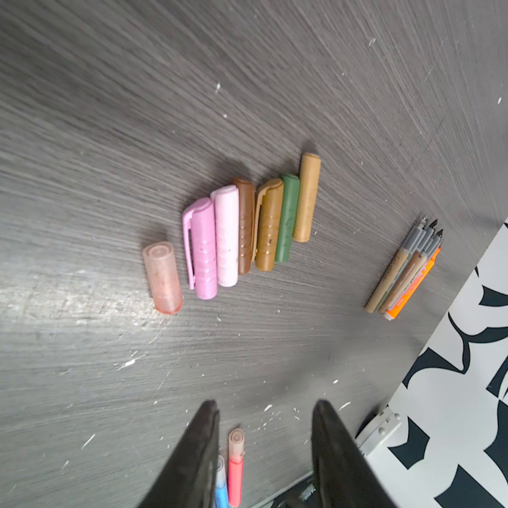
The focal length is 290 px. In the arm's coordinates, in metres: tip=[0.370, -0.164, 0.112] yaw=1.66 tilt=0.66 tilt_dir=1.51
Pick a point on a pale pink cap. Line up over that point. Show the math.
Pale pink cap: at (160, 260)
Going straight down, the gripper lands at: (157, 282)
Error right in the picture ≈ 0.003 m
Error up in the picture ≈ 0.012 m
Picture right, in the arm's axes = (cos(yaw), sin(yaw)) = (cos(1.66), sin(1.66)) = (-0.089, 0.996)
Picture up, in the arm's axes = (-sin(yaw), cos(yaw)) = (-0.996, -0.089)
Move = error right × picture right + error up × picture up = 0.003 × (-0.089, 0.996) + 0.012 × (-0.996, -0.089) = (-0.012, 0.002) m
Target = tip + move = (0.370, -0.164) + (-0.012, 0.002) = (0.358, -0.162) m
Distance to move = √((-0.012)² + 0.002²) = 0.012 m
Lined up before moving (within 0.02 m)? 0.012 < 0.02, so yes
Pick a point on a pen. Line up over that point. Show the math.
Pen: at (406, 247)
Going straight down, the gripper lands at: (157, 282)
Error right in the picture ≈ 0.286 m
Error up in the picture ≈ -0.086 m, ignoring height (the point only appears above the landing spot because of the viewpoint)
Picture right, in the arm's axes = (cos(yaw), sin(yaw)) = (cos(1.66), sin(1.66)) = (-0.089, 0.996)
Picture up, in the arm's axes = (-sin(yaw), cos(yaw)) = (-0.996, -0.089)
Move = error right × picture right + error up × picture up = 0.286 × (-0.089, 0.996) + (-0.086) × (-0.996, -0.089) = (0.060, 0.293) m
Target = tip + move = (0.370, -0.164) + (0.060, 0.293) = (0.430, 0.129) m
Distance to move = √(0.060² + 0.293²) = 0.299 m
Lined up before moving (within 0.02 m)? 0.299 ≥ 0.02, so no
